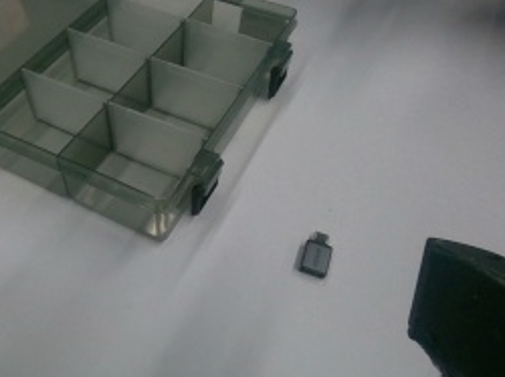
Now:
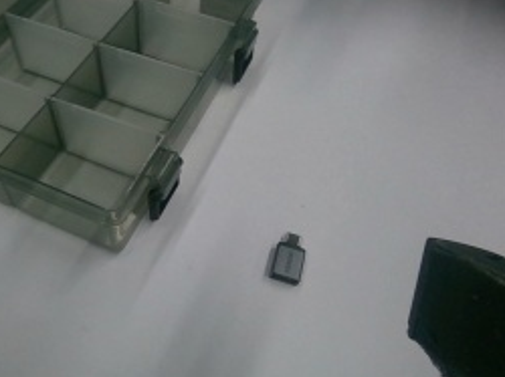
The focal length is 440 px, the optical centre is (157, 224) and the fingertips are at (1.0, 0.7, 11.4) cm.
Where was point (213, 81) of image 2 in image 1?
[250, 95]
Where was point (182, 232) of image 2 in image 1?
[220, 227]
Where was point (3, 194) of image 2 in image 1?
[60, 185]
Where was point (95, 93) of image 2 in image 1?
[143, 103]
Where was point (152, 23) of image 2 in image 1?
[196, 41]
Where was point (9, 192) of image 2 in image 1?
[67, 182]
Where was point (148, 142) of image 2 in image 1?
[193, 144]
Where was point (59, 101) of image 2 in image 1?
[115, 105]
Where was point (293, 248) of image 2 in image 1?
[321, 245]
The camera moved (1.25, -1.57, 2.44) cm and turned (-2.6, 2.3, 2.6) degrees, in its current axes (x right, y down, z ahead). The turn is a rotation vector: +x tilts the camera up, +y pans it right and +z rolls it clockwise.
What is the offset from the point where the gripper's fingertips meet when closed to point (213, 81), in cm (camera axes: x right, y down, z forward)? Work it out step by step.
Same point in image 1: (250, 95)
Lens distortion: small, but there's too little parallax to triangulate reliably
Estimated depth: about 25.5 cm
Right of the camera = (x - centre x) * depth / focal length = (213 - 157) * 25.5 / 440 = 3.2 cm
Down from the camera = (y - centre y) * depth / focal length = (81 - 224) * 25.5 / 440 = -8.3 cm
From the fingertips = (right, down, depth) - fingertips = (3.2, -8.3, 25.5) - (1.0, 0.7, 11.4) = (2.2, -9.0, 14.1) cm
Would the fingertips close on that exact spot? no
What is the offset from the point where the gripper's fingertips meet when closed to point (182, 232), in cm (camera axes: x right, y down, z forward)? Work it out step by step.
Same point in image 1: (220, 227)
Lens distortion: small
With the camera's turn undone = (220, 227) rotated by (2.6, -2.3, -2.6) degrees = (202, 205)
Disparity in y = 205 - 232 = -27 px
Pixels from centre = 205 - 224 = -19 px
Depth = (focal length * move down - pixels from centre * move ahead) / disparity = (440 * (-1.57) - (-19) * 2.44) / (-27) = (-690.8 - (-46.36)) / (-27) = -644.44 / (-27) = 23.9 cm
Right of the camera = (x - centre x) * depth / focal length = (182 - 157) * 23.9 / 440 = 1.4 cm
Down from the camera = (y - centre y) * depth / focal length = (232 - 224) * 23.9 / 440 = 0.4 cm
From the fingertips = (right, down, depth) - fingertips = (1.4, 0.4, 23.9) - (1.0, 0.7, 11.4) = (0.4, -0.3, 12.5) cm
Would the fingertips close on that exact spot? no
